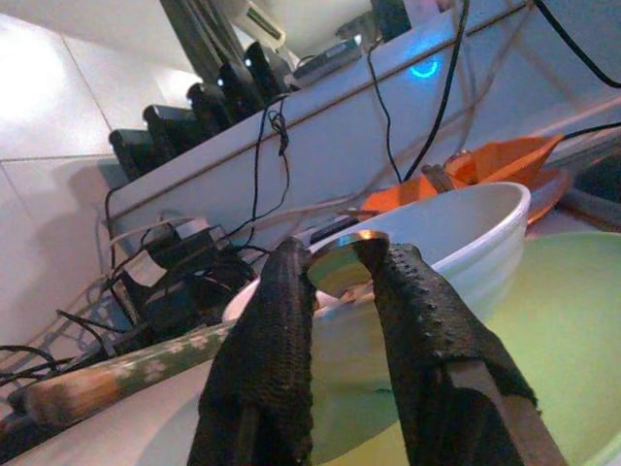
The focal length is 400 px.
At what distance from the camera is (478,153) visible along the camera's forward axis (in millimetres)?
426

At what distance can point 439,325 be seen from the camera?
6.5 centimetres

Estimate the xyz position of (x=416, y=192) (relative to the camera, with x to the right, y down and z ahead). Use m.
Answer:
(0.114, -0.049, 0.440)

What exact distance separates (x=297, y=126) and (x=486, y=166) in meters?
0.287

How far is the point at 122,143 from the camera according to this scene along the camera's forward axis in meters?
0.721

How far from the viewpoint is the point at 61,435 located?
33.1 centimetres

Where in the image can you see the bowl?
[456, 223]

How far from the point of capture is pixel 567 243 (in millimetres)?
224

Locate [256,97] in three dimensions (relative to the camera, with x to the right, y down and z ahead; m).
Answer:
(-0.095, -0.222, 0.622)

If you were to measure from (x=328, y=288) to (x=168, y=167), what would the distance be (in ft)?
2.004

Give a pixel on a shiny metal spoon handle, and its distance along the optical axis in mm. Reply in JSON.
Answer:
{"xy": [342, 265], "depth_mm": 99}

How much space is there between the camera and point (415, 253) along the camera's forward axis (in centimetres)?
9.7

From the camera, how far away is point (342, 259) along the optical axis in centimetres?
9.8

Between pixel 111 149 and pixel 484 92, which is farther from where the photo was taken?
pixel 111 149

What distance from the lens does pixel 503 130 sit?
0.533 meters

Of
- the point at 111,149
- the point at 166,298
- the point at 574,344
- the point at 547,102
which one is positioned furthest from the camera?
the point at 111,149

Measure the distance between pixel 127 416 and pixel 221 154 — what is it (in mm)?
417

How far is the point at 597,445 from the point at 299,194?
53.0 centimetres

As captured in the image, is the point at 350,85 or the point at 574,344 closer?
the point at 574,344
